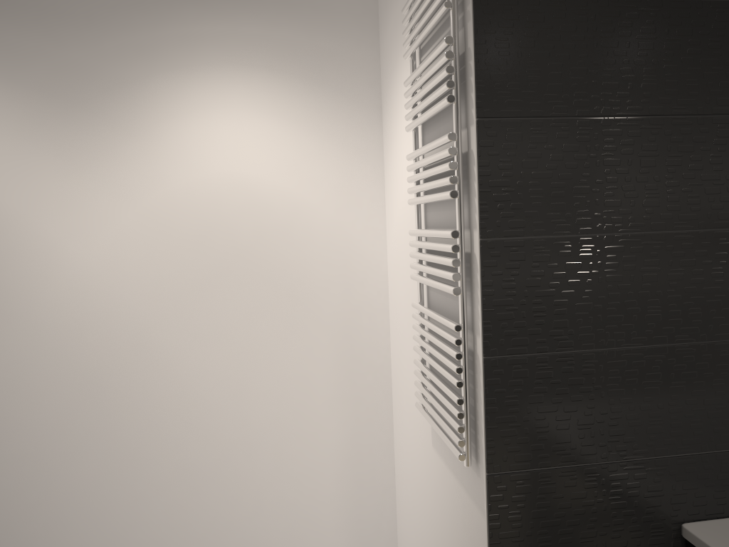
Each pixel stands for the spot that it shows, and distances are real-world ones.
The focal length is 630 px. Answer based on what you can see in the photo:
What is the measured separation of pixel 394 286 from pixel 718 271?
123 cm

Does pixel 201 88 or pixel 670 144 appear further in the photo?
pixel 201 88

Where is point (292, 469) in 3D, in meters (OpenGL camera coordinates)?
(-0.30, -0.90, -2.63)

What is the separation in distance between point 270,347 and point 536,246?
1.42m

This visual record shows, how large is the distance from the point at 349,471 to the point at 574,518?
130cm

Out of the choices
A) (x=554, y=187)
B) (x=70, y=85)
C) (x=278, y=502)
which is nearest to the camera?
(x=554, y=187)

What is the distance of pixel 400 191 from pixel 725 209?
1090 millimetres

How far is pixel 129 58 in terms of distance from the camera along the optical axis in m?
2.47

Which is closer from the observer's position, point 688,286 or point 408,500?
point 688,286

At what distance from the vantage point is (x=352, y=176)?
262cm

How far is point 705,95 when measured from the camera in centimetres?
154

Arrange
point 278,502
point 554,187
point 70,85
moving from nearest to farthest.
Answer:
point 554,187, point 70,85, point 278,502

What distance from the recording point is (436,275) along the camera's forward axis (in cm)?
168

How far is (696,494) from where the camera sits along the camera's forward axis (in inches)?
62.4

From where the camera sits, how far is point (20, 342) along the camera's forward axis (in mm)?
2456

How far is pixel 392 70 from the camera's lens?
7.81ft

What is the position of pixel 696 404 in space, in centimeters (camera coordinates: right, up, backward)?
(83, -38, -157)

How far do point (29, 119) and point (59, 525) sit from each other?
5.25 ft

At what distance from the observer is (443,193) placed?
62.2 inches

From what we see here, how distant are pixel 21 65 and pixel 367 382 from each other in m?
1.85

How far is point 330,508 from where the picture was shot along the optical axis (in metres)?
2.67

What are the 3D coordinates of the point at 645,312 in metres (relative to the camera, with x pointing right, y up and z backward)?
(0.69, -0.15, -1.54)

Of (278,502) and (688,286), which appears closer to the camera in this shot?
(688,286)
